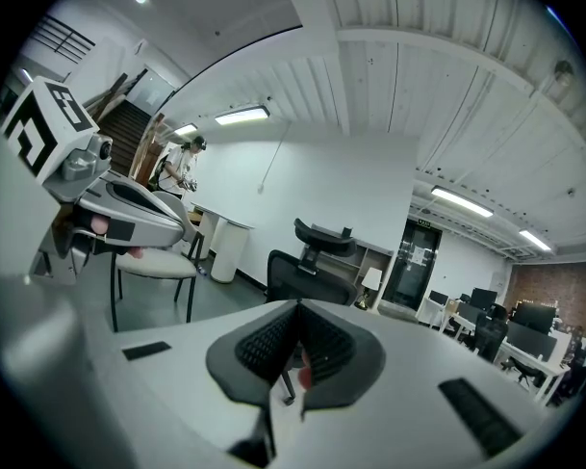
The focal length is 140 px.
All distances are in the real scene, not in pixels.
the point at (326, 262) → the point at (252, 104) length: 2.68 m
nearer of the point at (398, 237) and the chair at (309, 273): The chair at (309, 273)
